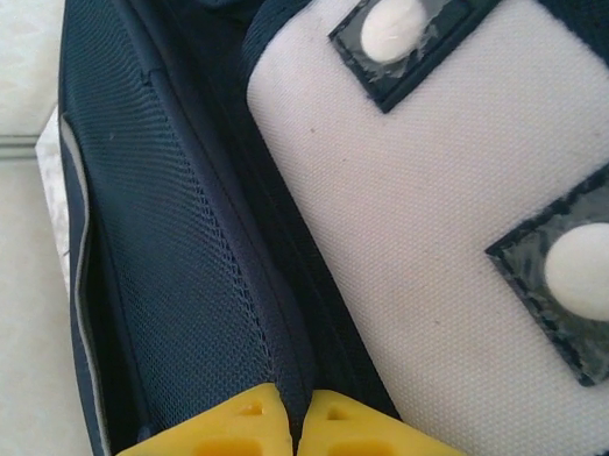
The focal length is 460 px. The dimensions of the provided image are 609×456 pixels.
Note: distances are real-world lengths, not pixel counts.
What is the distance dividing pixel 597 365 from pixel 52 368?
0.79 meters

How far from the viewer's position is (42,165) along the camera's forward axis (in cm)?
67.1

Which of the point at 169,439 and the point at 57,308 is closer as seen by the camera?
the point at 169,439

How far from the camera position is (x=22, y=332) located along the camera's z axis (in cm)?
67.7

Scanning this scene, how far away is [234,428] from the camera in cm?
7.3

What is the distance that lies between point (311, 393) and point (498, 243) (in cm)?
4.2

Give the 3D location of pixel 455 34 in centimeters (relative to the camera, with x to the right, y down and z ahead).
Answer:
(2.5, -3.2, 7.5)

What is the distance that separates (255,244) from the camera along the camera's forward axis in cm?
9.3

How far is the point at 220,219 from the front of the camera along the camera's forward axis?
9.4 cm

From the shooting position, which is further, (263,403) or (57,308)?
(57,308)

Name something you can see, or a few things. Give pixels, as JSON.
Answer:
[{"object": "white panel", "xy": [445, 222]}]

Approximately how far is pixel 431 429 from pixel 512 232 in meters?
0.04

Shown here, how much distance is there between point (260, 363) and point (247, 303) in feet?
0.04

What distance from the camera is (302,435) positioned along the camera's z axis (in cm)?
7.2

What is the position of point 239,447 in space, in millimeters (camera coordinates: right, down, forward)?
(-10, 35, 71)

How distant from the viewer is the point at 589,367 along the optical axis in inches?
2.57

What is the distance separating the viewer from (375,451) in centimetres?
7.1

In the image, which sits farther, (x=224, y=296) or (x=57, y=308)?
(x=57, y=308)
